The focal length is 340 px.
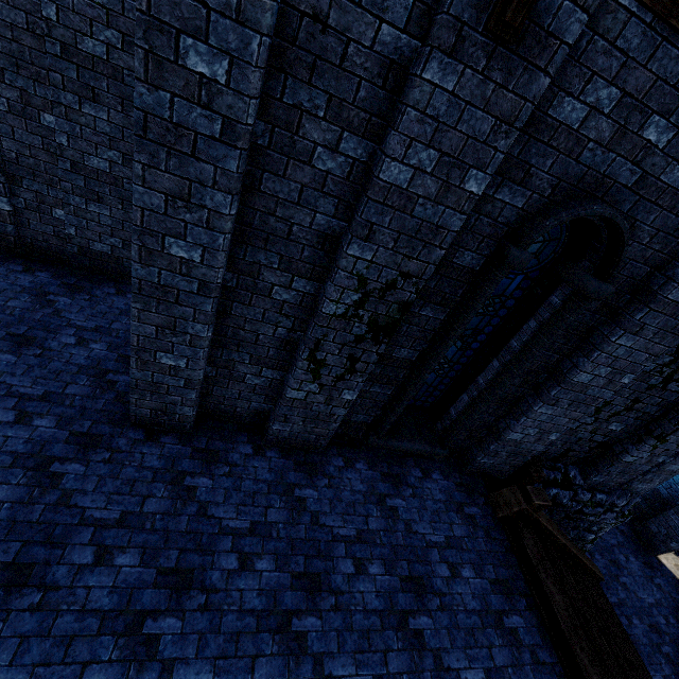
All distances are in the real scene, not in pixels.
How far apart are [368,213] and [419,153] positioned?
638 mm

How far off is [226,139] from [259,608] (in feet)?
15.4

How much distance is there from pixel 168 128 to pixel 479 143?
2.49 m

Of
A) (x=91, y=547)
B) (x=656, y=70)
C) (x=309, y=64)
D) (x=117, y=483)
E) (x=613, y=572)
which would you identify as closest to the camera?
(x=309, y=64)

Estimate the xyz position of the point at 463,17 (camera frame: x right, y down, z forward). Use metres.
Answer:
(0.85, -2.21, 2.33)

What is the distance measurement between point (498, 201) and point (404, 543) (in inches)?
185

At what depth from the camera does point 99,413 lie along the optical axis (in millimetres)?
4730

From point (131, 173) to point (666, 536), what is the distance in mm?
17003

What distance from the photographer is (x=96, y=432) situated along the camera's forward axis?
453cm

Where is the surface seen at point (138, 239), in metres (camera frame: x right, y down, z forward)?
(-1.85, -0.92, 3.12)

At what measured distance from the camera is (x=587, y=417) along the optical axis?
20.0 feet

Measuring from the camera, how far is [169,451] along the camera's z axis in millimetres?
4695

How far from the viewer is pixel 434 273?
3.93 metres

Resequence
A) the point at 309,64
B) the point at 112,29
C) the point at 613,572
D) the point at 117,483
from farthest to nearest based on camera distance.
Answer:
the point at 613,572
the point at 112,29
the point at 117,483
the point at 309,64

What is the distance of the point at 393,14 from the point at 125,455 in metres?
5.42

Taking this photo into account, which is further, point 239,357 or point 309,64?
point 239,357

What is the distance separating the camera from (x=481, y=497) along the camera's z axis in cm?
615

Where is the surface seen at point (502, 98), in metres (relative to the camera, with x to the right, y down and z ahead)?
(1.27, -1.88, 2.65)

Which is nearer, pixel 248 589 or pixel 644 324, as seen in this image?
pixel 248 589

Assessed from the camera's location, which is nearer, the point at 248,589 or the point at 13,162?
the point at 248,589

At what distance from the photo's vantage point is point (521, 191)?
134 inches

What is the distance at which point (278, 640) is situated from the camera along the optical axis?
3637 mm

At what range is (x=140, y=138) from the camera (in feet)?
8.62
